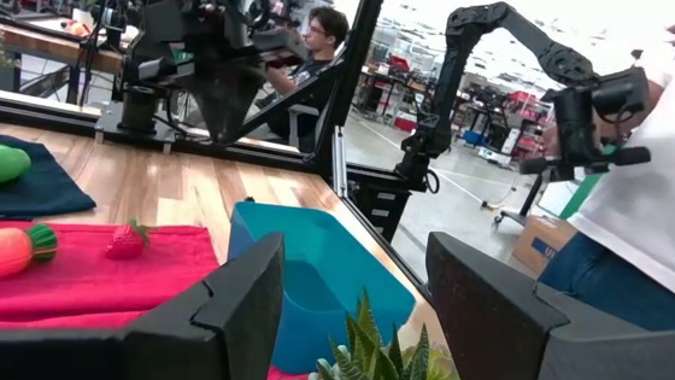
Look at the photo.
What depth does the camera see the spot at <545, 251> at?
3072 millimetres
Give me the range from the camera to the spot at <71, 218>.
420 millimetres
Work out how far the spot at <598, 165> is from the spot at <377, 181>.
427 millimetres
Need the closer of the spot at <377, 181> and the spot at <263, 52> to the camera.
The spot at <263, 52>
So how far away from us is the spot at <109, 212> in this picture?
455 millimetres
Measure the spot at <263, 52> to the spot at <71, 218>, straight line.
279 millimetres
